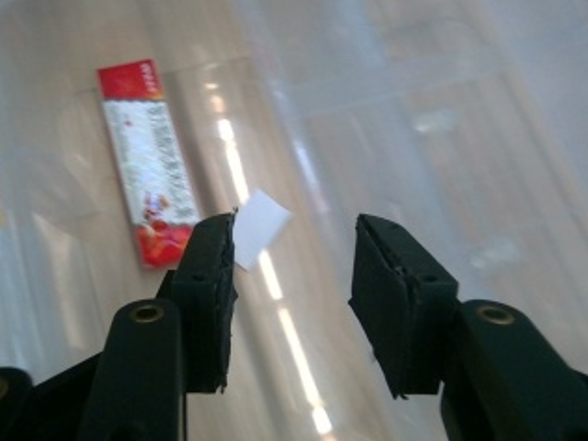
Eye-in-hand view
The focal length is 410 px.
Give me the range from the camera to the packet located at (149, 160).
about 25.1 centimeters
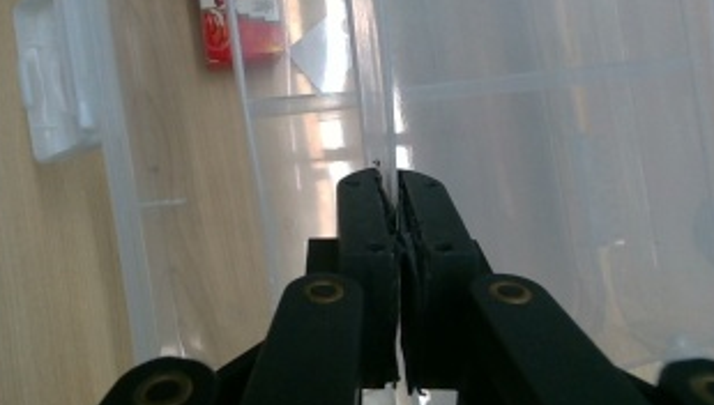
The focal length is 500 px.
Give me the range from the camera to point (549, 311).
about 7.1 centimeters
